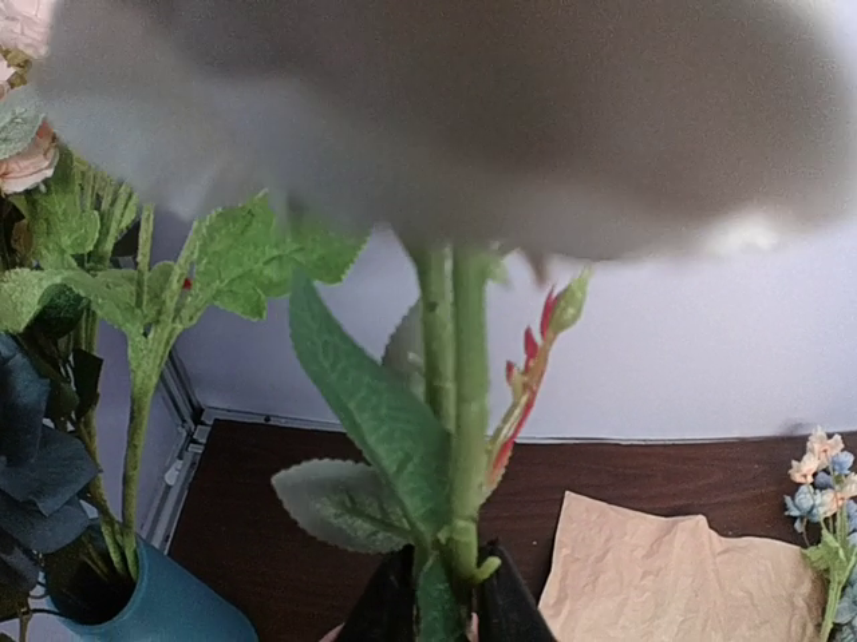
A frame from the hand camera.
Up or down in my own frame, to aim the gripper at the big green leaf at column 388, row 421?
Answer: up
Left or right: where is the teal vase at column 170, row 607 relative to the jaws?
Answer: left
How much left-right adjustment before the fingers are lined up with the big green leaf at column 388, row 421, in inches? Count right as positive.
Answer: -0.4
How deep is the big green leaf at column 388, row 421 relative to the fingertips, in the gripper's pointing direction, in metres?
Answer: 0.009
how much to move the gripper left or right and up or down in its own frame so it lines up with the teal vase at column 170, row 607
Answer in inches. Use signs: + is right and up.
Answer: (-6.1, -5.3)
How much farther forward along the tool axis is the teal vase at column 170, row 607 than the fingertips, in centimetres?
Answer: 4.2
